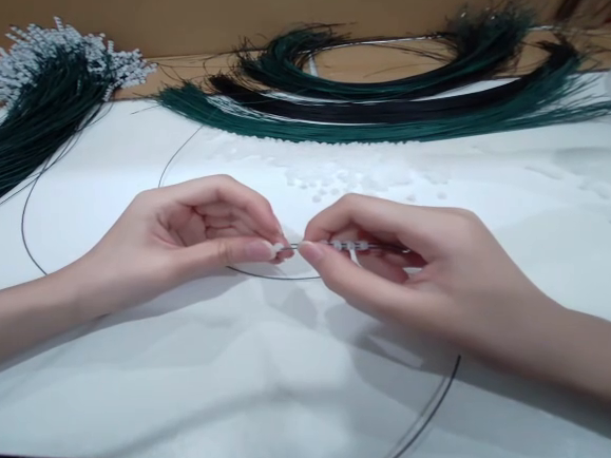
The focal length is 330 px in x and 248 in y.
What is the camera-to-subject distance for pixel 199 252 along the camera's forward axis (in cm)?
16.6

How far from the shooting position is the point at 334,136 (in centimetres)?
30.4

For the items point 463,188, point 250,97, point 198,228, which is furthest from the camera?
point 250,97

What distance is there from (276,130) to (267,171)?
0.071 metres

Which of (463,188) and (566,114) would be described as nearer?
(463,188)

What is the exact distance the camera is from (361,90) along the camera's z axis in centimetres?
33.6

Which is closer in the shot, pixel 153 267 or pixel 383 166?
pixel 153 267

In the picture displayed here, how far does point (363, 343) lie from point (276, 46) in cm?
44.3

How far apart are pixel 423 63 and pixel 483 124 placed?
17.1 centimetres

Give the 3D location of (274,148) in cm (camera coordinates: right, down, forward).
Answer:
(-2.8, -9.8, 29.5)

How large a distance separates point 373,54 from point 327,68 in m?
0.078

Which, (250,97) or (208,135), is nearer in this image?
(208,135)

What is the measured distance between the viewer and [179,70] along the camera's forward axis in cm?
40.4

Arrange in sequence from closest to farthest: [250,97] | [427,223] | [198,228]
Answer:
[427,223], [198,228], [250,97]

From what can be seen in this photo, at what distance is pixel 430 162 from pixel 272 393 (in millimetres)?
236

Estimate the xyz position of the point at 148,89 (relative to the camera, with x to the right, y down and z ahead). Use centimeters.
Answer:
(-20.5, -24.0, 37.6)

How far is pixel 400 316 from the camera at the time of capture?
14.5 cm

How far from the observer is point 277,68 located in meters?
0.366

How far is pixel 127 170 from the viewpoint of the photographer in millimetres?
284

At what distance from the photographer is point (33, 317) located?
0.159 meters

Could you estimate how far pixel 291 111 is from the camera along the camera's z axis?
13.32 inches

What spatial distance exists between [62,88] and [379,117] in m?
0.366

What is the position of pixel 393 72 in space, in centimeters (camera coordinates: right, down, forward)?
(10.9, -25.4, 38.6)
